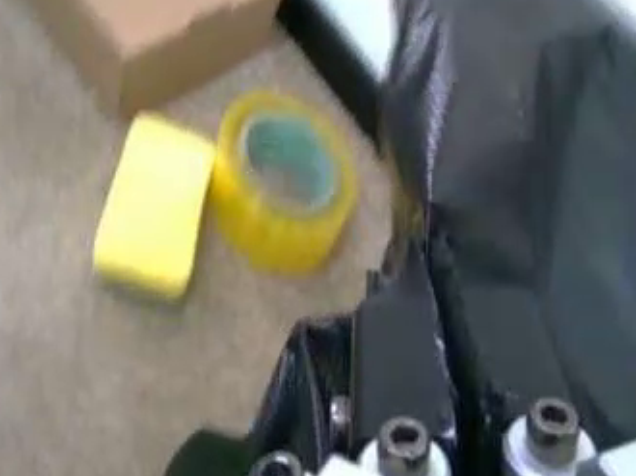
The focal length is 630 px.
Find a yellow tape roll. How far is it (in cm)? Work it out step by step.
Position in the image: (297, 182)
Endpoints: (214, 173), (355, 194)
Size in pixels = √((355 - 214)² + (194 - 173)²) = 143 px
True size ≈ 11.9 cm
Distance from the camera = focal length · true size / size in pixels = 630 · 11.9 / 143 = 52.4 cm
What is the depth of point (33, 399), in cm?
39.2
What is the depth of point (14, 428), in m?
0.378
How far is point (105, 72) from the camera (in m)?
0.511
